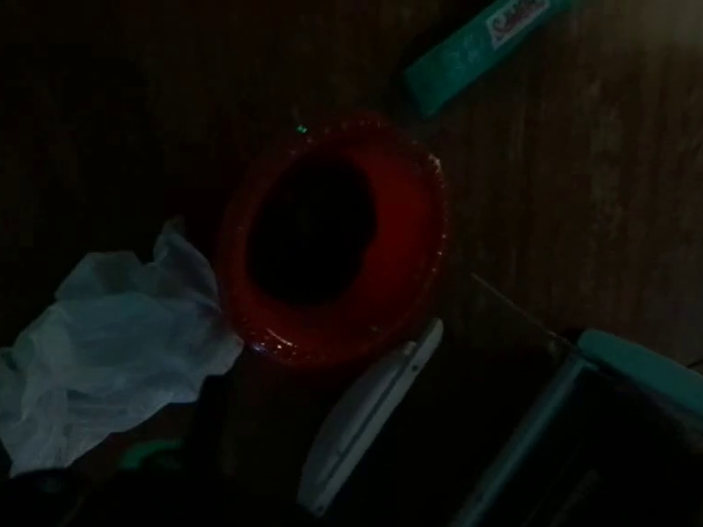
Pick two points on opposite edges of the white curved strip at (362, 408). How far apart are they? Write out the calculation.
Real span ~ 3.5 cm
Opposite edges: (343, 395), (384, 423)
Span in pixels = sqrt((384 - 343)**2 + (423 - 395)**2) = 50 px
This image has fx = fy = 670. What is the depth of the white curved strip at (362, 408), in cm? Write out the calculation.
Depth = focal length * real span / span in pixels = 670 * 3.5 / 50 = 46.9 cm
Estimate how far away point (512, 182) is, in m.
0.465
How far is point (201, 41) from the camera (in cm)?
33.2
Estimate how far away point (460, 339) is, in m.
0.504
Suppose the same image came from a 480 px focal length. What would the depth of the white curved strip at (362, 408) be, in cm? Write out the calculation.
Depth = focal length * real span / span in pixels = 480 * 3.5 / 50 = 33.6 cm
